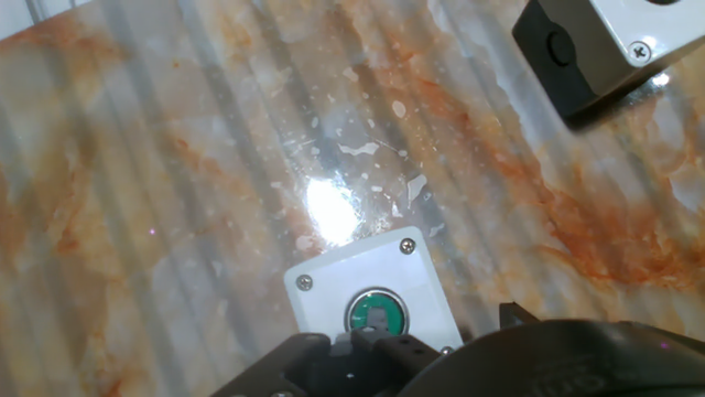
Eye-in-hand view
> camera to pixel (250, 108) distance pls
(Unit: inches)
Around 12.7 in
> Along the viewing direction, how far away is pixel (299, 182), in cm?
Around 31.6 cm
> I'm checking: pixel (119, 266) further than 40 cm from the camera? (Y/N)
N
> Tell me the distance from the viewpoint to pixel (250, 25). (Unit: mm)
Around 332 mm
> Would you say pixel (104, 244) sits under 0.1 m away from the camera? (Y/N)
N
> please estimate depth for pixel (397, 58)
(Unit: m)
Around 0.331 m
